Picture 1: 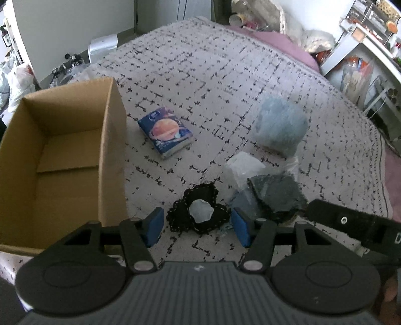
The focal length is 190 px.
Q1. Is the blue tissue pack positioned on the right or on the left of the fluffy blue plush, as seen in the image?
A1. Left

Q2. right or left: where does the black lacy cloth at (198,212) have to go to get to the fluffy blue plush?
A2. Right

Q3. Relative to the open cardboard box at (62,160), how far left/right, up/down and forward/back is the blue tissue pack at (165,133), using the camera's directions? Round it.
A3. Right by 0.15 m, up by 0.04 m and forward by 0.03 m

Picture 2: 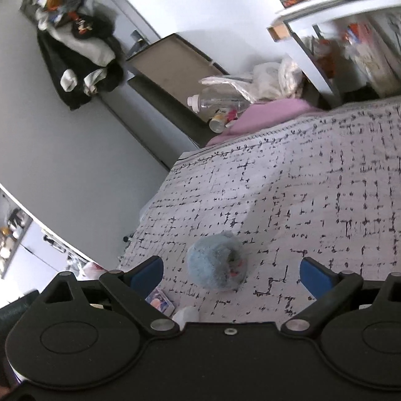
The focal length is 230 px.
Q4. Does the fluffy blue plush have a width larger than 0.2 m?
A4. Nope

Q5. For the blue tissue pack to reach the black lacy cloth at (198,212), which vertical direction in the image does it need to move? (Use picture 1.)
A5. Down

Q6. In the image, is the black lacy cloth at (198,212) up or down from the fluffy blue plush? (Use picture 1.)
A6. Down

